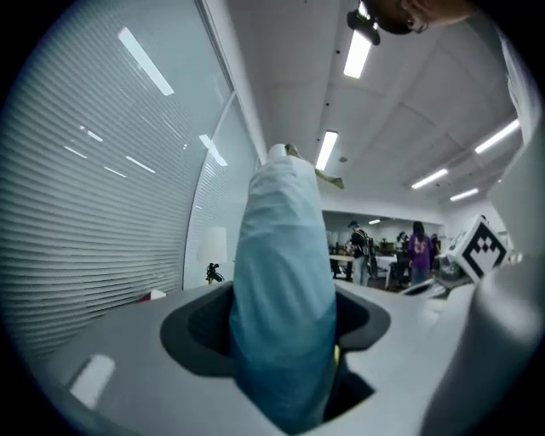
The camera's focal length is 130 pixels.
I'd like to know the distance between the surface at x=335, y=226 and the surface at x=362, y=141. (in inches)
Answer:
111 in.
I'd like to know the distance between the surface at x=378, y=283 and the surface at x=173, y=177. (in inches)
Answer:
178 in.
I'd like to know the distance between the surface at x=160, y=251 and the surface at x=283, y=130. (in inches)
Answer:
131 in.
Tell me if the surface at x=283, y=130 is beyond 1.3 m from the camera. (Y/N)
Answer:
Y.
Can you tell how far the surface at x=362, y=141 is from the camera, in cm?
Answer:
272 cm.
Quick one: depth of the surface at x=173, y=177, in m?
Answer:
0.55 m.
